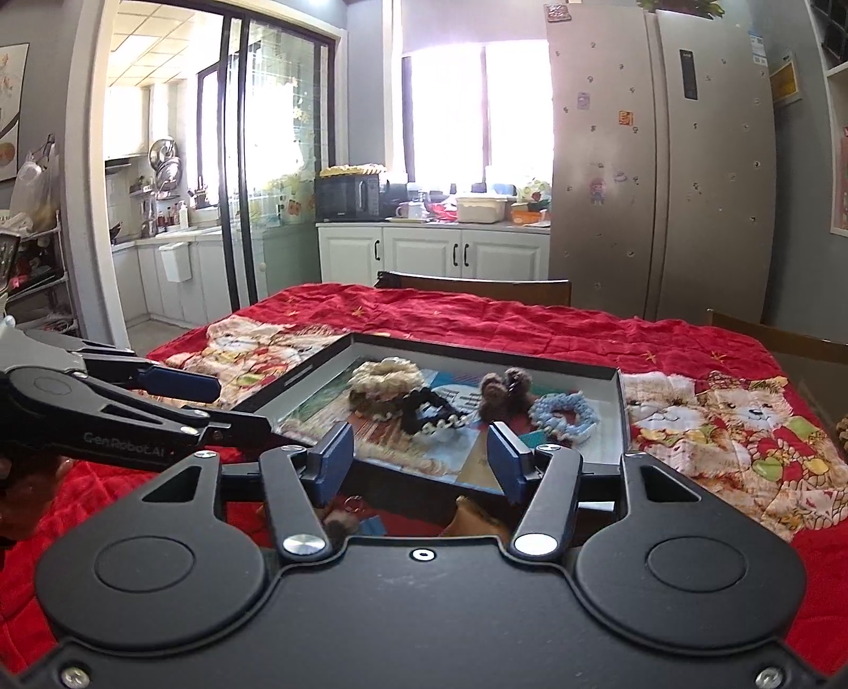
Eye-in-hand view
<question>If someone looked at this image through the back of the sheet, on which side of the cream scrunchie at (x=387, y=379) would they see the light blue scrunchie at (x=557, y=426), right or left?</question>
<answer>Left.</answer>
<question>From the viewpoint of someone facing the lens, which side is the cream scrunchie at (x=387, y=379) on when compared to the light blue scrunchie at (x=557, y=426), right or left?</question>
<answer>Right.</answer>
